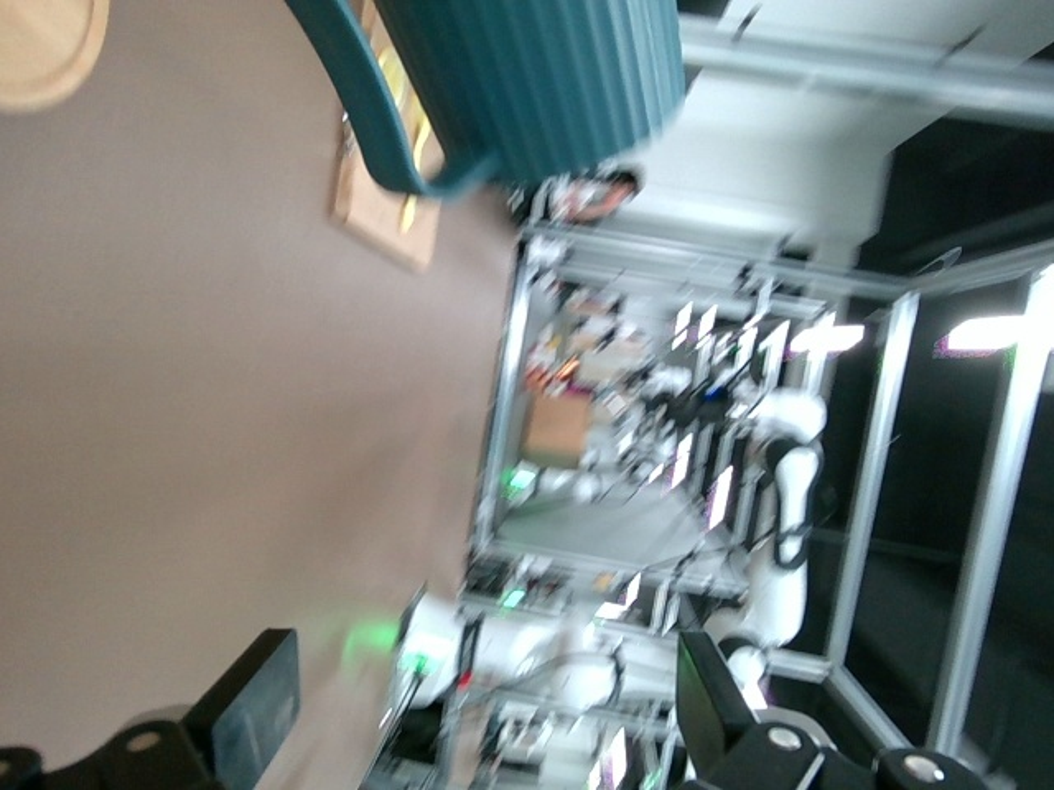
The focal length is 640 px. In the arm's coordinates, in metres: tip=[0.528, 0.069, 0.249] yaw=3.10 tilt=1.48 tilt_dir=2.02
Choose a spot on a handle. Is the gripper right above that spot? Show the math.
Handle: at (326, 33)
Spot straight below the gripper: left of the picture
Error right in the picture ≈ 0.111 m
Error up in the picture ≈ 0.083 m
Picture right, in the arm's axes = (cos(yaw), sin(yaw)) = (cos(3.10), sin(3.10)) = (-0.999, 0.042)
Picture up, in the arm's axes = (-sin(yaw), cos(yaw)) = (-0.042, -0.999)
Move = error right · picture right + error up · picture up = 0.111 · (-0.999, 0.042) + 0.083 · (-0.042, -0.999) = (-0.114, -0.078) m
New position = tip + move = (0.528, 0.069) + (-0.114, -0.078) = (0.414, -0.009) m
Length of the move = √((-0.114)² + (-0.078)²) = 0.138 m
Lined up (within 0.02 m)? 0.138 ≥ 0.02, so no
